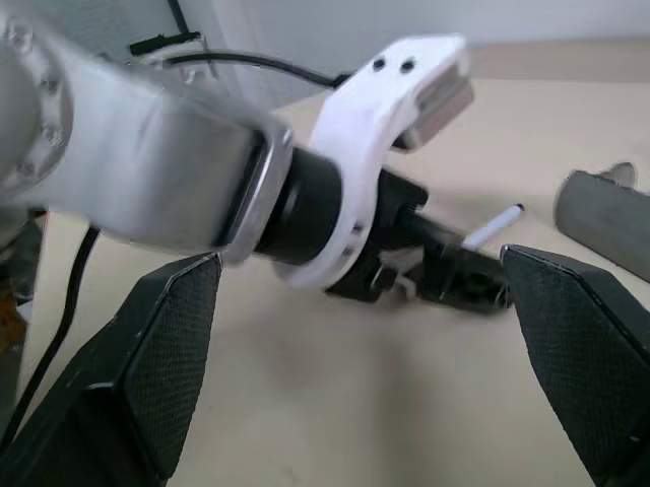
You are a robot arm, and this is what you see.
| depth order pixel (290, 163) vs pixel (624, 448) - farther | Pixel (290, 163) |
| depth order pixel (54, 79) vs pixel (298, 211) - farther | Pixel (298, 211) |
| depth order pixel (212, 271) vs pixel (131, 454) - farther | Pixel (212, 271) |
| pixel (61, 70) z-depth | 11 cm |
